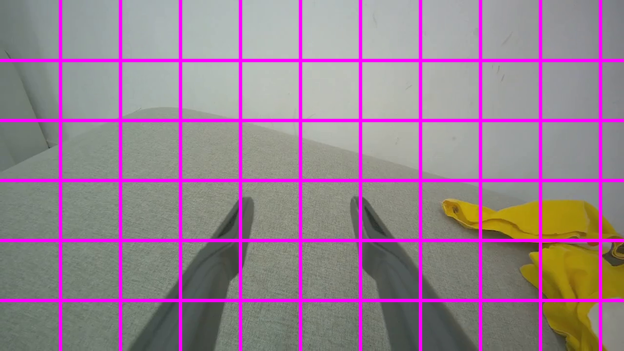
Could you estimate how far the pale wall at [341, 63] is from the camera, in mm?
515 millimeters.

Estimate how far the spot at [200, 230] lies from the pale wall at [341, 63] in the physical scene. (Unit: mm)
446 millimeters.

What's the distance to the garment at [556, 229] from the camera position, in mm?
255 millimeters.

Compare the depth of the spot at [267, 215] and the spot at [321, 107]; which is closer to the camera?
The spot at [267, 215].

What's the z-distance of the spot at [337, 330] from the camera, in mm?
173 millimeters.

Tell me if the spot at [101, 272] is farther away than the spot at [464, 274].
No.

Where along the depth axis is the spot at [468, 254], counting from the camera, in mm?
262 millimeters.

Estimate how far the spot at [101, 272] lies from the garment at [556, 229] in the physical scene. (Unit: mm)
442 millimeters.

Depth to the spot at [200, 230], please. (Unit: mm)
217 millimeters.

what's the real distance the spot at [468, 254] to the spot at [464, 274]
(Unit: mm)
36 millimeters.

